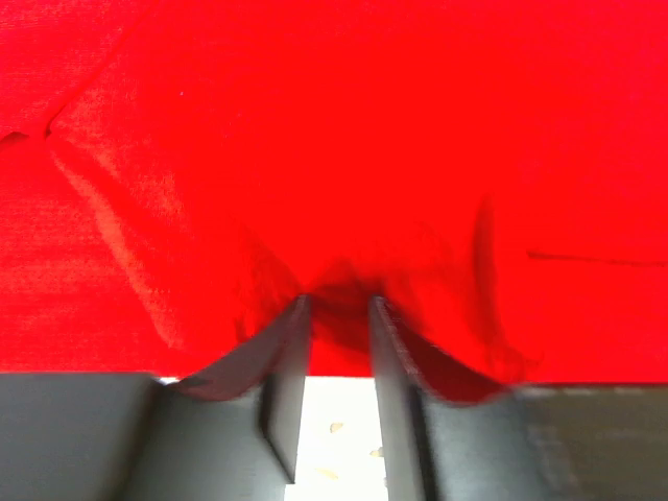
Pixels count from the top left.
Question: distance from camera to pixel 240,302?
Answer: 15.3 cm

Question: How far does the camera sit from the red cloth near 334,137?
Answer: 14.0 cm

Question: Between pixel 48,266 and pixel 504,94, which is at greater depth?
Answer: pixel 48,266

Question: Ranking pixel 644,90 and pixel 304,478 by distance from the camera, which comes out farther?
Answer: pixel 304,478

